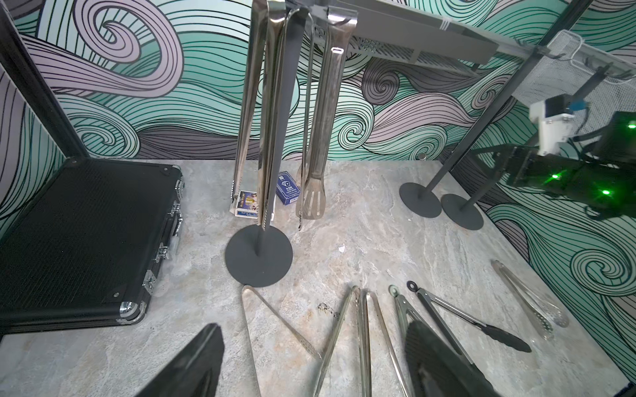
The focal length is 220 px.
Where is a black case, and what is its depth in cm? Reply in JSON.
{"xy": [87, 245], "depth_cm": 36.2}
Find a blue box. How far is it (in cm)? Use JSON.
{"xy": [288, 192], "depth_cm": 59.2}
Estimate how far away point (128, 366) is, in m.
0.334
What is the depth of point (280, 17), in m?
0.175
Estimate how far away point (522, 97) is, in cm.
62.4
